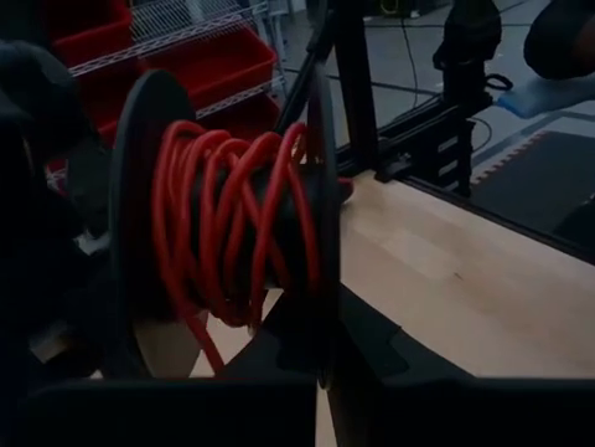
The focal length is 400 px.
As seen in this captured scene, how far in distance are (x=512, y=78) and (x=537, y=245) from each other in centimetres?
43.2

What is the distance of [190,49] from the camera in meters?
1.852

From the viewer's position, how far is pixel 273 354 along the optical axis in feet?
0.211

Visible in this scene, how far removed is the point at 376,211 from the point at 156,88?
0.459m

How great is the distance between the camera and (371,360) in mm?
65

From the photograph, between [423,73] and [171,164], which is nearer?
[171,164]

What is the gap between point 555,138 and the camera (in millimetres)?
2064

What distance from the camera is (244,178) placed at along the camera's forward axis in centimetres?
9.7

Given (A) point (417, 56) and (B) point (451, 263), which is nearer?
(B) point (451, 263)

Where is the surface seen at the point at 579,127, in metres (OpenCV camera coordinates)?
(1.464, -0.499, 2.106)

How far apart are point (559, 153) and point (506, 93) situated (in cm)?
150.9

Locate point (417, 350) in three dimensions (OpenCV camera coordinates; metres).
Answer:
(0.020, 0.021, 0.067)

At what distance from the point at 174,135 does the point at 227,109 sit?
198.2 centimetres

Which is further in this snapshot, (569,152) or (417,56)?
(417,56)

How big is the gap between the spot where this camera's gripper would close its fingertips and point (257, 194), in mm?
34

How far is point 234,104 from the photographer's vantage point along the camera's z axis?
2.005 metres

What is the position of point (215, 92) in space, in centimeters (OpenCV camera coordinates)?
(-37.2, -58.7, 179.6)

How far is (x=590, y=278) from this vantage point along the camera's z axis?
1.214ft

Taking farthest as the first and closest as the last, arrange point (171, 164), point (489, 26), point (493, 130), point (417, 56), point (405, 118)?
point (417, 56), point (493, 130), point (405, 118), point (489, 26), point (171, 164)

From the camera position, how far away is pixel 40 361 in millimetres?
120

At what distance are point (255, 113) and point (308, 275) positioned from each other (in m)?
2.105

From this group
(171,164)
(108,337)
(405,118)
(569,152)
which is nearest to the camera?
(171,164)

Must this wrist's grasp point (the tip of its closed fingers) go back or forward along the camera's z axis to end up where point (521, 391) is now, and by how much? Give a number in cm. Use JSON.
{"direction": "back", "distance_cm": 7.3}

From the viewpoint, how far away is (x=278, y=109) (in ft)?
6.773

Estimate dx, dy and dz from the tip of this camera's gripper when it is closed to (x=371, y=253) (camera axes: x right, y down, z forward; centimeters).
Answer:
(7.9, 1.6, 36.4)

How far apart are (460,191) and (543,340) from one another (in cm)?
46.7

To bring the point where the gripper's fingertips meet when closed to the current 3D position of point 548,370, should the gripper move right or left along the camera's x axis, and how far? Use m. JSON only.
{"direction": "right", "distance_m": 0.185}
